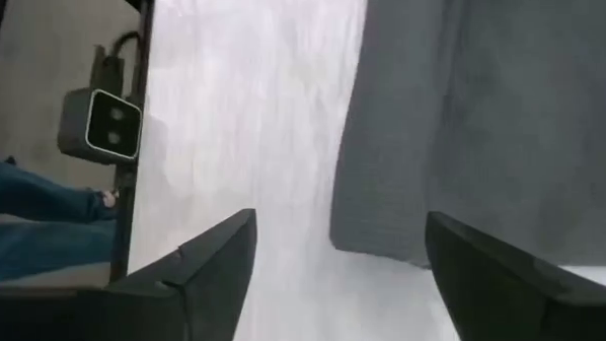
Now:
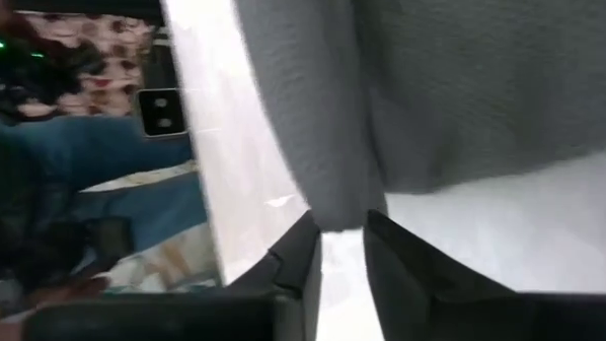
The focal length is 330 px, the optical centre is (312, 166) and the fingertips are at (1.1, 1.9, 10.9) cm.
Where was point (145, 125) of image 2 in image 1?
[90, 133]
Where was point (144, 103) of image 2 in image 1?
[97, 107]
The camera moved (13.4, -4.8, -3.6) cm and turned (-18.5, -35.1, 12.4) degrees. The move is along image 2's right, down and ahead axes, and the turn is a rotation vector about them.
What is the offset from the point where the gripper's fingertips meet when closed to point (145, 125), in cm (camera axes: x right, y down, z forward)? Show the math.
Same point in image 1: (90, 133)
Lens distortion: small
Corrected for the turn = (90, 133) rotated by (18.5, 35.1, -12.4) degrees = (301, 56)
Parallax in x = 301 - 145 = 156 px
Pixels from centre = 301 - 312 = -11 px
Depth = (focal length · move right - pixels from centre · move ahead) / parallax = (330 · 13.4 - (-11) · (-3.6)) / 156 = (4422 - 39.6) / 156 = 4382.4 / 156 = 28.1 cm
Right of the camera ≈ -14.4 cm
Down from the camera ≈ -3.5 cm
From the fingertips = (right, down, depth) - fingertips = (-14.4, -3.5, 28.1) - (1.1, 1.9, 10.9) = (-15.5, -5.4, 17.2) cm
If I closed now, would that point be between the fingertips? no
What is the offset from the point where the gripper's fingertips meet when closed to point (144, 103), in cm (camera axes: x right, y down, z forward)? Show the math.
Same point in image 1: (97, 107)
Lens distortion: small
Corrected for the turn = (97, 107) rotated by (18.5, 35.1, -12.4) degrees = (299, 31)
Parallax in x = 299 - 144 = 155 px
Pixels from centre = 299 - 312 = -13 px
Depth = (focal length · move right - pixels from centre · move ahead) / parallax = (330 · 13.4 - (-13) · (-3.6)) / 155 = (4422 - 46.8) / 155 = 4375.2 / 155 = 28.2 cm
Right of the camera = (x - centre x) · depth / focal length = (144 - 312) · 28.2 / 330 = -14.4 cm
Down from the camera = (y - centre y) · depth / focal length = (103 - 166) · 28.2 / 330 = -5.4 cm
From the fingertips = (right, down, depth) - fingertips = (-14.4, -5.4, 28.2) - (1.1, 1.9, 10.9) = (-15.5, -7.3, 17.3) cm
If I closed now, would that point be between the fingertips? no
